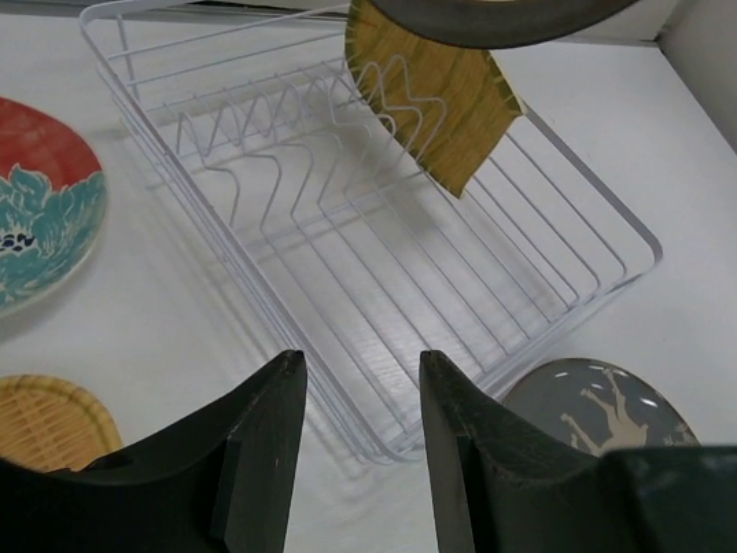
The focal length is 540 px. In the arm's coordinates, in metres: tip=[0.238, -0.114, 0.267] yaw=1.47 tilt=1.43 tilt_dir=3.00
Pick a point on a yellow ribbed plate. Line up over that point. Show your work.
Yellow ribbed plate: at (37, 421)
Going straight down, the gripper lands at: (272, 512)
Offset right in the picture ≈ -0.156 m
Offset up in the picture ≈ 0.046 m
Picture right, in the arm's axes = (cos(yaw), sin(yaw)) = (cos(1.47), sin(1.47)) = (0.101, 0.995)
Picture up, in the arm's axes = (-sin(yaw), cos(yaw)) = (-0.995, 0.101)
Move = offset right * picture right + offset up * picture up = -0.156 * (0.101, 0.995) + 0.046 * (-0.995, 0.101) = (-0.062, -0.151) m
Goal = tip + move = (0.238, -0.114) + (-0.062, -0.151) = (0.176, -0.265) m
Length of the move = sqrt((-0.062)^2 + (-0.151)^2) = 0.163 m
Already lined up (within 0.02 m)? 0.163 >= 0.02, so no
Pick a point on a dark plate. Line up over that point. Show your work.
Dark plate: at (442, 17)
Going straight down, the gripper lands at: (272, 512)
Offset right in the picture ≈ 0.044 m
Offset up in the picture ≈ 0.202 m
Picture right, in the arm's axes = (cos(yaw), sin(yaw)) = (cos(1.47), sin(1.47)) = (0.101, 0.995)
Picture up, in the arm's axes = (-sin(yaw), cos(yaw)) = (-0.995, 0.101)
Move = offset right * picture right + offset up * picture up = 0.044 * (0.101, 0.995) + 0.202 * (-0.995, 0.101) = (-0.197, 0.064) m
Goal = tip + move = (0.238, -0.114) + (-0.197, 0.064) = (0.041, -0.050) m
Length of the move = sqrt((-0.197)^2 + 0.064^2) = 0.207 m
Already lined up (within 0.02 m)? 0.207 >= 0.02, so no
